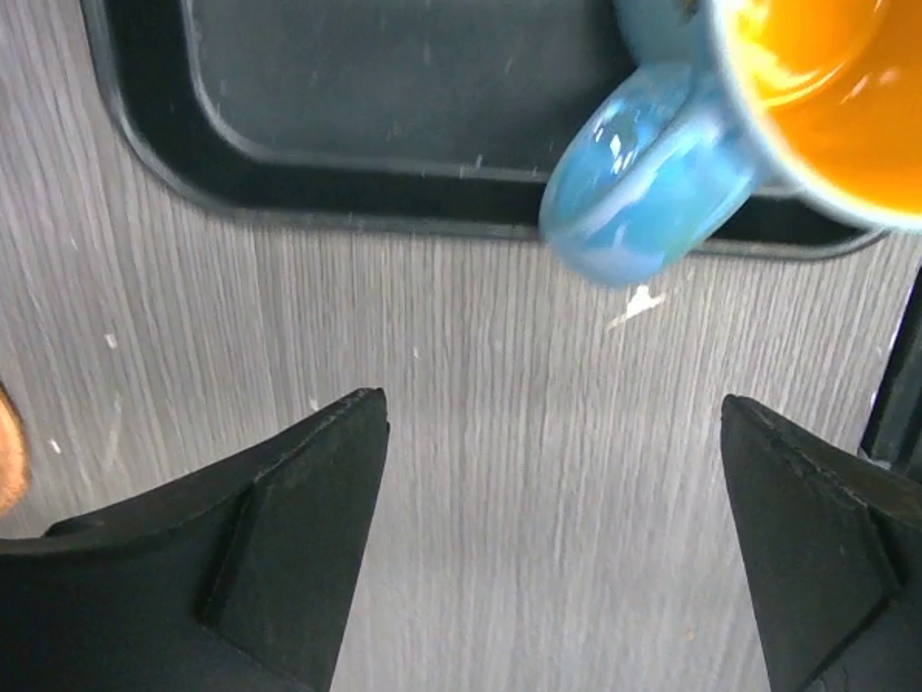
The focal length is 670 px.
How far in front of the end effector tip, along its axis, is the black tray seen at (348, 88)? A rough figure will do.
10 cm from the fingertips.
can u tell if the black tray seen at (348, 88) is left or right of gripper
Should be left.
